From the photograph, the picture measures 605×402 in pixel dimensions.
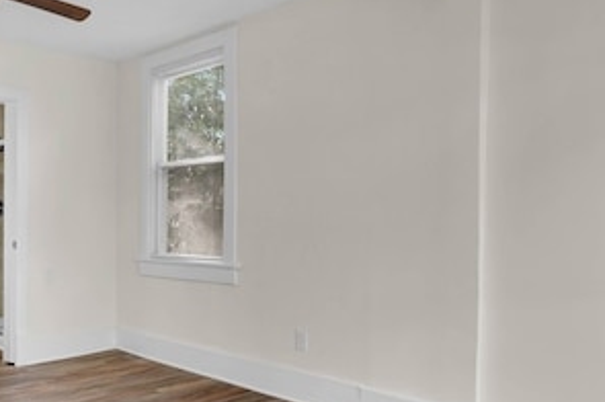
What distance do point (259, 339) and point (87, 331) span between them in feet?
5.59

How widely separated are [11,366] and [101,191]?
5.27ft

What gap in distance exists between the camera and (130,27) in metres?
4.15

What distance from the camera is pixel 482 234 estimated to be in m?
3.20

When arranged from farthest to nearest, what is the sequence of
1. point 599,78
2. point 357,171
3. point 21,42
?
point 21,42 > point 357,171 > point 599,78

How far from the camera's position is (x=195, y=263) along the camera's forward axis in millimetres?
4431

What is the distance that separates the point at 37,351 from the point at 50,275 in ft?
2.00

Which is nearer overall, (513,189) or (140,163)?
(513,189)

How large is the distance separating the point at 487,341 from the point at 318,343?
3.21 feet

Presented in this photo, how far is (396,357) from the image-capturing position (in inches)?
135

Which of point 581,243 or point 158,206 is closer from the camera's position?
point 581,243

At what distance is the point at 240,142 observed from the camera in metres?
4.18

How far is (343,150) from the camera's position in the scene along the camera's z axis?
3.68 metres

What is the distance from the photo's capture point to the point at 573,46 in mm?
3041

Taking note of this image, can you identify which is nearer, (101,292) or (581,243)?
(581,243)

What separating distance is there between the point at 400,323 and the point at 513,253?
0.68 meters

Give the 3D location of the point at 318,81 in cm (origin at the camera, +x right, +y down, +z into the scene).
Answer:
(7, -73, 381)

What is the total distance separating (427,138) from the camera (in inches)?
133

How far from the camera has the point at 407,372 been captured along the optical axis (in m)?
3.40

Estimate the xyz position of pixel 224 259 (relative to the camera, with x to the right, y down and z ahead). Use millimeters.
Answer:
(-571, 418, 4260)

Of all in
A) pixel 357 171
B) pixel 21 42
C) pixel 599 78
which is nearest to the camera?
pixel 599 78

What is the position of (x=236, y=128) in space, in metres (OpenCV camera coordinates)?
(-0.48, -0.50, 4.21)

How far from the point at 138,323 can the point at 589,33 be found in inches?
143
